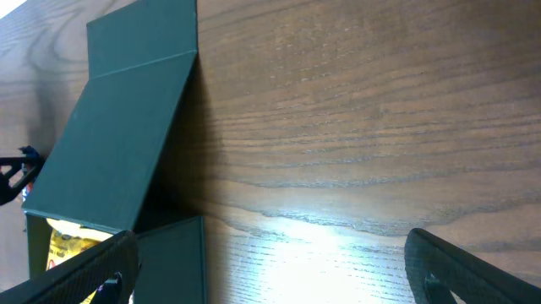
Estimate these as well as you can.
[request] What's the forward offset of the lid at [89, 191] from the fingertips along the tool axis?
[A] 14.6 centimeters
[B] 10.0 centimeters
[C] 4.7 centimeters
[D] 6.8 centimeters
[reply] A
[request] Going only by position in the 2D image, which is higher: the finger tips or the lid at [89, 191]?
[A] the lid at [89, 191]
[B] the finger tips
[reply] A
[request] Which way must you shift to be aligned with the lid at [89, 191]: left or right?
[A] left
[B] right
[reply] A
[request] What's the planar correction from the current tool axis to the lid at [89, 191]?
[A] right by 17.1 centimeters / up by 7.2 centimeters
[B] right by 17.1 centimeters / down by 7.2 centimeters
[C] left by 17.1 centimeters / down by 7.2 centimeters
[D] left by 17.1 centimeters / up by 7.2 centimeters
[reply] C
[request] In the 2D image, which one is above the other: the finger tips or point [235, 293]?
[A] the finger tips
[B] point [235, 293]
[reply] A
